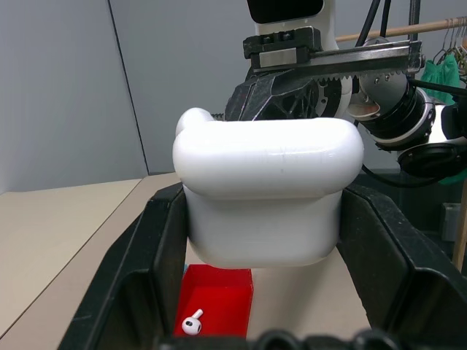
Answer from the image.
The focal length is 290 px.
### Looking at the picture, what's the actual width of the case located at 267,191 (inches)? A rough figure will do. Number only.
2

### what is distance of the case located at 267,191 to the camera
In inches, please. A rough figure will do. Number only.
3

